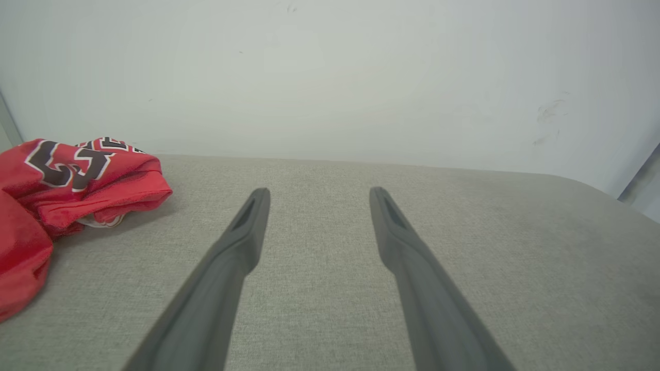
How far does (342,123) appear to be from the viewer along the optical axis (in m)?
0.633

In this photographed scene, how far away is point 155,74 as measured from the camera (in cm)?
52.8

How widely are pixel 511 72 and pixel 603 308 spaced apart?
59.1cm

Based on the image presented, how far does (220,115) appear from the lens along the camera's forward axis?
1.926 feet

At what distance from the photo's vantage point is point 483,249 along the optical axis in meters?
0.291

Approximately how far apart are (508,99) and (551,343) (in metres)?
0.645

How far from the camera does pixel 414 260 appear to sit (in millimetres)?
69

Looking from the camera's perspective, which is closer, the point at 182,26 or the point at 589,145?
the point at 182,26

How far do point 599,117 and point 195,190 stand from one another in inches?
43.31

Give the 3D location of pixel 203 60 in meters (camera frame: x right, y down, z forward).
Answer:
(-0.270, -0.248, 0.528)

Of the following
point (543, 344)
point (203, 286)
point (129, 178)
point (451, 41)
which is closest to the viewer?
point (203, 286)

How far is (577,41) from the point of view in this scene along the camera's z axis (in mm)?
613

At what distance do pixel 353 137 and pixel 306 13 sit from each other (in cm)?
29.4

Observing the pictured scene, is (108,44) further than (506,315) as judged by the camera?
Yes

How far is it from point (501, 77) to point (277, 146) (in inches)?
23.45

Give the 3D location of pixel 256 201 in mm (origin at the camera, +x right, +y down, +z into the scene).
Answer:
(-28, 9, 95)

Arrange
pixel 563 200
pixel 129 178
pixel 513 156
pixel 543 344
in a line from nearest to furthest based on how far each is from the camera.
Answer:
pixel 543 344
pixel 129 178
pixel 563 200
pixel 513 156

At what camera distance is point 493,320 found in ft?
0.708

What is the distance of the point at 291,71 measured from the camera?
56.1 centimetres

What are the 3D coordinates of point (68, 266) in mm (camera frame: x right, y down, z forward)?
(-236, 80, 212)

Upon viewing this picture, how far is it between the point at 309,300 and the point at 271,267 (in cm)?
4.8

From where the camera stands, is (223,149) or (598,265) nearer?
(598,265)

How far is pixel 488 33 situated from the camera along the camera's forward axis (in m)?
0.578
